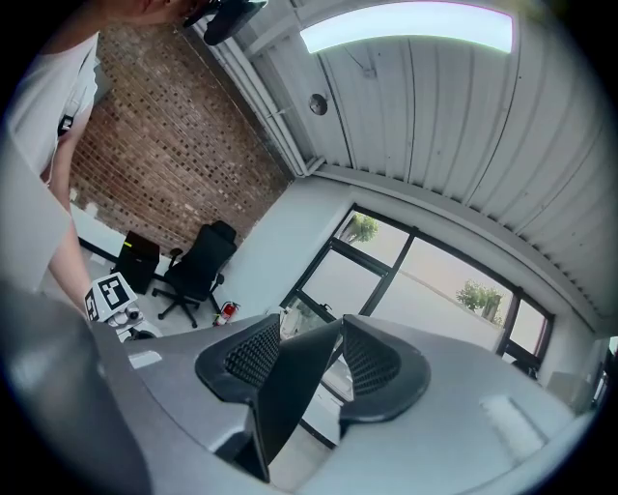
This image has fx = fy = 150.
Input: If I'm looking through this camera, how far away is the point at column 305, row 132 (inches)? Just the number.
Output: 71.8
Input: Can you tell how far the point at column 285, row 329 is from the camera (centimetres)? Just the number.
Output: 176.8
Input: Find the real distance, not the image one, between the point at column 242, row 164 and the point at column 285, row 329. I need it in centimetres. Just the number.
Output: 228.6
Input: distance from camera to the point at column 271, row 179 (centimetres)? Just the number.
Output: 215.7
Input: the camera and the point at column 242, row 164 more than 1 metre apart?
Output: Yes
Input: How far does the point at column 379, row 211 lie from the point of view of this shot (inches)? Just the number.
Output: 74.6
